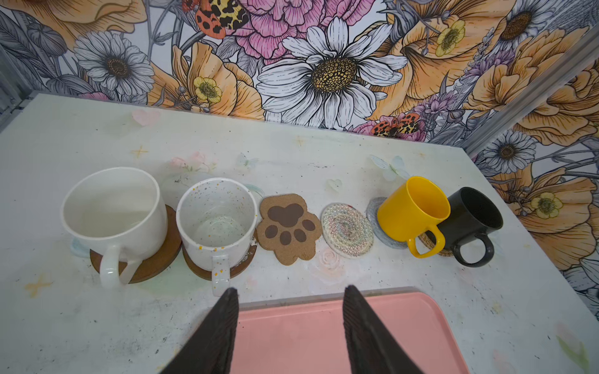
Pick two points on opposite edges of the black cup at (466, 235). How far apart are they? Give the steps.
True size ≈ 12.8 cm
Edges: (457, 260), (483, 194)
Apparent size = √((483 − 457)² + (260 − 194)²) = 71 px
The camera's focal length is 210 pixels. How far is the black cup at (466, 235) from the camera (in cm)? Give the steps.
Distance = focal length × true size ÷ apparent size = 210 × 12.8 ÷ 71 = 37.9 cm
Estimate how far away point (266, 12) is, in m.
0.383
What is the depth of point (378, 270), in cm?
37.0
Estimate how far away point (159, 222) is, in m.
0.236
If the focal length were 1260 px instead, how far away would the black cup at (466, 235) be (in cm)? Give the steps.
Distance = focal length × true size ÷ apparent size = 1260 × 12.8 ÷ 71 = 227.2 cm
